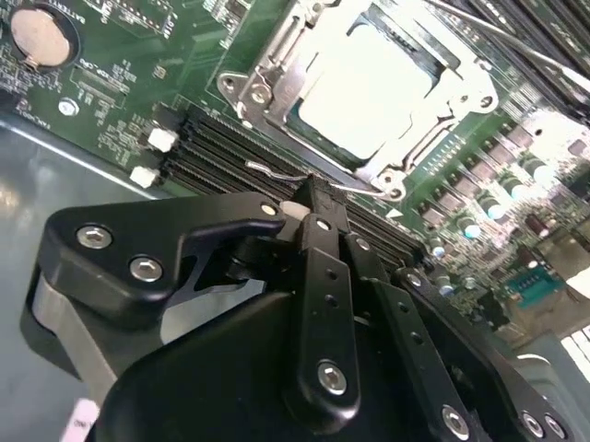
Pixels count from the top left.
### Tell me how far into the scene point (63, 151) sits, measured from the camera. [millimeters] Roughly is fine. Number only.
163

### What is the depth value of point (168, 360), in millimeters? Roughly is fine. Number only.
61

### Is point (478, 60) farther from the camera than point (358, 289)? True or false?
true

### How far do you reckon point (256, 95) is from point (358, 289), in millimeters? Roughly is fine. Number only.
90

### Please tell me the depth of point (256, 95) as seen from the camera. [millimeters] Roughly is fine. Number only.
151

